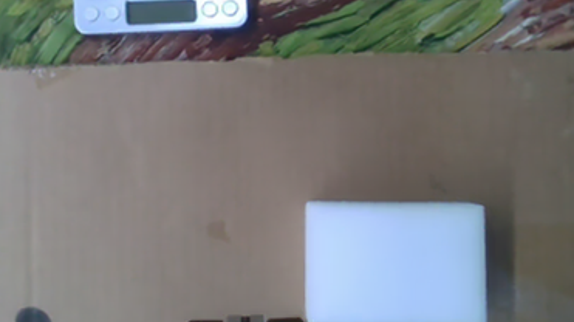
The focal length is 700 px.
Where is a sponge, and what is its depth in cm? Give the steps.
Position in the image: (396, 256)
Edge pixels: (305, 264), (484, 266)
Size in pixels = √((484 - 305)² + (266 - 264)²) = 179 px
Actual size ≈ 10.0 cm
Depth = focal length · actual size / size in pixels = 700 · 10.0 / 179 = 39.1 cm
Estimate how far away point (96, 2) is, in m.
0.424
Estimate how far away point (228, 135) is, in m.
0.426
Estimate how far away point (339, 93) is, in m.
0.429
